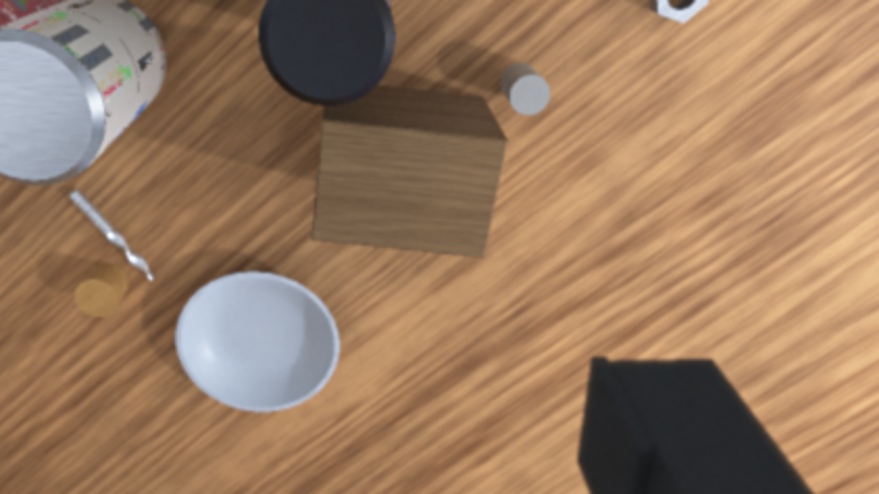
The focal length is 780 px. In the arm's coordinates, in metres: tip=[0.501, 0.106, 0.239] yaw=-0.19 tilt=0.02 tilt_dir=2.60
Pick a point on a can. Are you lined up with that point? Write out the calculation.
Can: pixel (328, 26)
Spot straight below the gripper: (335, 70)
Error right in the picture ≈ -0.002 m
Error up in the picture ≈ 0.017 m
Picture right, in the arm's axes = (cos(yaw), sin(yaw)) = (cos(-0.19), sin(-0.19)) = (0.982, -0.189)
Picture up, in the arm's axes = (-sin(yaw), cos(yaw)) = (0.189, 0.982)
Move = error right × picture right + error up × picture up = -0.002 × (0.982, -0.189) + 0.017 × (0.189, 0.982) = (0.001, 0.017) m
Goal = tip + move = (0.501, 0.106) + (0.001, 0.017) = (0.502, 0.123) m
Length of the move = √(0.001² + 0.017²) = 0.017 m
Lined up (within 0.02 m)? 0.017 < 0.02, so yes
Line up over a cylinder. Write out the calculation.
Cylinder: pixel (525, 88)
Spot straight below the gripper: (335, 70)
Error right in the picture ≈ 0.096 m
Error up in the picture ≈ -0.031 m
Picture right, in the arm's axes = (cos(yaw), sin(yaw)) = (cos(-0.19), sin(-0.19)) = (0.982, -0.189)
Picture up, in the arm's axes = (-sin(yaw), cos(yaw)) = (0.189, 0.982)
Move = error right × picture right + error up × picture up = 0.096 × (0.982, -0.189) + (-0.031) × (0.189, 0.982) = (0.088, -0.049) m
Goal = tip + move = (0.501, 0.106) + (0.088, -0.049) = (0.589, 0.057) m
Length of the move = √(0.088² + (-0.049)²) = 0.101 m
Lined up before moving (within 0.02 m)? 0.101 ≥ 0.02, so no
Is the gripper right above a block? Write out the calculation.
Block: pixel (409, 171)
Spot straight below the gripper: (335, 70)
Error right in the picture ≈ 0.032 m
Error up in the picture ≈ -0.058 m
Picture right, in the arm's axes = (cos(yaw), sin(yaw)) = (cos(-0.19), sin(-0.19)) = (0.982, -0.189)
Picture up, in the arm's axes = (-sin(yaw), cos(yaw)) = (0.189, 0.982)
Move = error right × picture right + error up × picture up = 0.032 × (0.982, -0.189) + (-0.058) × (0.189, 0.982) = (0.020, -0.063) m
Goal = tip + move = (0.501, 0.106) + (0.020, -0.063) = (0.521, 0.043) m
Length of the move = √(0.020² + (-0.063)²) = 0.066 m
Lined up (within 0.02 m)? 0.066 ≥ 0.02, so no
